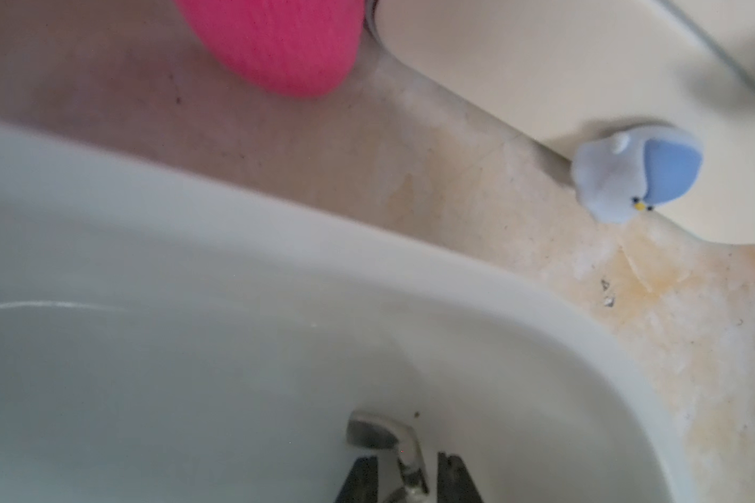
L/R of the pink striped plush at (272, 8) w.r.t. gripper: left
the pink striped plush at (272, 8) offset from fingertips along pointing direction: 15 millimeters
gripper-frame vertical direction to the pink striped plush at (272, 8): up
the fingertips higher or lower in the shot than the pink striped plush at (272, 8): lower
